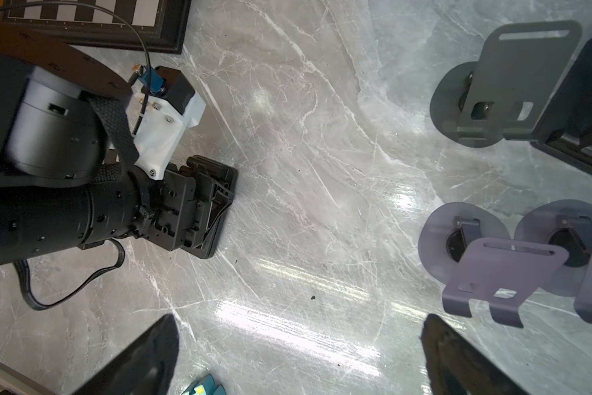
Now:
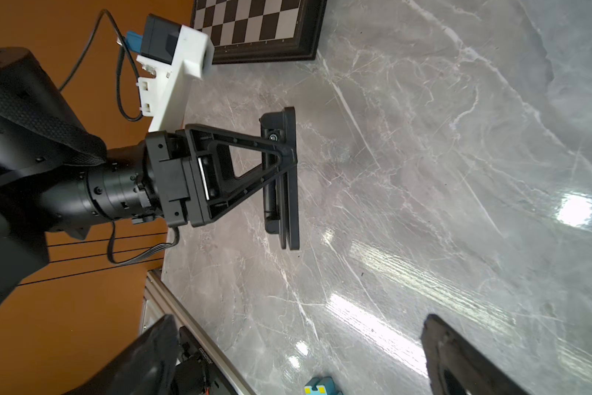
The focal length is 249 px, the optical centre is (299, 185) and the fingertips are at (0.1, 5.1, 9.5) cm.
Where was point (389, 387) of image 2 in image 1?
[264, 360]
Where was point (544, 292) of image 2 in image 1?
[364, 244]
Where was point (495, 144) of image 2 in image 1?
[330, 137]
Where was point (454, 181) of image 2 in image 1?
[305, 167]
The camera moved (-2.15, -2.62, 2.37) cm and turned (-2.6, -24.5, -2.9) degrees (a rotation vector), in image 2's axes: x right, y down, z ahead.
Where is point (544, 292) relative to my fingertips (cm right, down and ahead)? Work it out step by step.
In image 1: (364, 244)
Lens distortion: small
Without the rotation = (364, 244) rotated by (2.6, 24.5, 2.9) degrees = (496, 252)
Disparity in x = 496 - 544 = -48 px
Pixels from centre = 496 - 299 = 197 px
Depth = (focal length * move right - pixels from centre * move ahead) / disparity = (249 * (-2.15) - 197 * 2.37) / (-48) = (-535.35 - 466.89) / (-48) = -1002.24 / (-48) = 20.9 cm
Right of the camera ~ 20.6 cm
Down from the camera ~ 8.3 cm
From the fingertips = (right, down, depth) - fingertips = (20.6, 8.3, 20.9) - (0.1, 5.1, 9.5) = (20.5, 3.2, 11.4) cm
If I closed now, would that point be between the fingertips? no
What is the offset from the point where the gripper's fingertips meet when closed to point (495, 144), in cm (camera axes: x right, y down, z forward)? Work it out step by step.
In image 1: (330, 137)
Lens distortion: small
Without the rotation = (330, 137) rotated by (2.6, 24.5, 2.9) degrees = (457, 121)
Disparity in x = 457 - 495 = -38 px
Pixels from centre = 457 - 299 = 158 px
Depth = (focal length * move right - pixels from centre * move ahead) / disparity = (249 * (-2.15) - 158 * 2.37) / (-38) = (-535.35 - 374.46) / (-38) = -909.81 / (-38) = 23.9 cm
Right of the camera ~ 18.8 cm
Down from the camera ~ -3.7 cm
From the fingertips = (right, down, depth) - fingertips = (18.8, -3.7, 23.9) - (0.1, 5.1, 9.5) = (18.7, -8.8, 14.4) cm
If I closed now, would that point be between the fingertips? no
